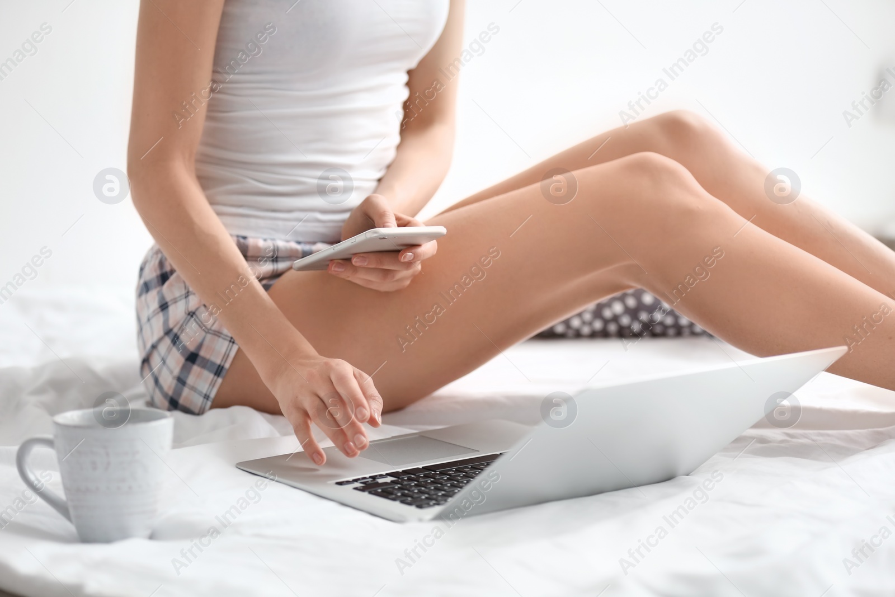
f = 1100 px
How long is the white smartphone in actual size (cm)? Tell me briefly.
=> Maybe 14.3 centimetres.
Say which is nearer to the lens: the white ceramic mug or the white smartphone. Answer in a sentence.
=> It's the white ceramic mug.
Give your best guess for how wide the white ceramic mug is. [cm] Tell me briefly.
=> The white ceramic mug: about 10.0 centimetres.
